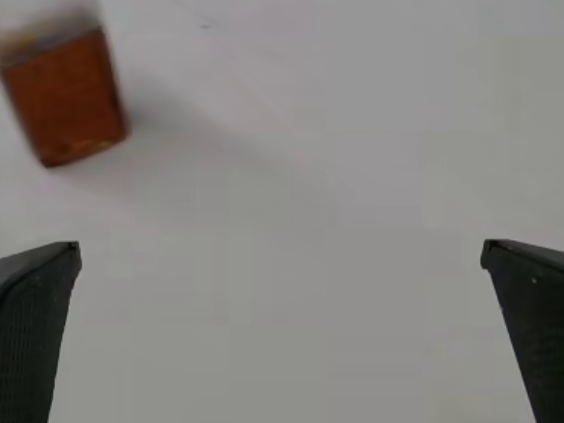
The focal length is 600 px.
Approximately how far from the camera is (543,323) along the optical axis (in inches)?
3.48

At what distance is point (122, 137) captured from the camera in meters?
0.319

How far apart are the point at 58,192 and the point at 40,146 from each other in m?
0.025

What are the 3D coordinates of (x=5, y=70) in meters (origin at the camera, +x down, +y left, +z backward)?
(-0.065, 0.129, -0.266)

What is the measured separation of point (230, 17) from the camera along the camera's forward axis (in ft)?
1.377

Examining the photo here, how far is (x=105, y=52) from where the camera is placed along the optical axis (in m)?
0.288

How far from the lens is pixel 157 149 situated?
31.9 centimetres

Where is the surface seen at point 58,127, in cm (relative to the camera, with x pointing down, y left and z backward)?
(-4.3, 11.3, -29.3)

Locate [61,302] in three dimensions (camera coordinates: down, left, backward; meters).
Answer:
(0.014, 0.034, -0.091)

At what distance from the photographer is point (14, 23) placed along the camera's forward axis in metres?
0.254

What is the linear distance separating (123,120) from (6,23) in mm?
80

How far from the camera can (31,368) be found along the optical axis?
7.5cm

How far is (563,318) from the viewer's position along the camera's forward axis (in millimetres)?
84

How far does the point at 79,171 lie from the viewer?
1.016ft
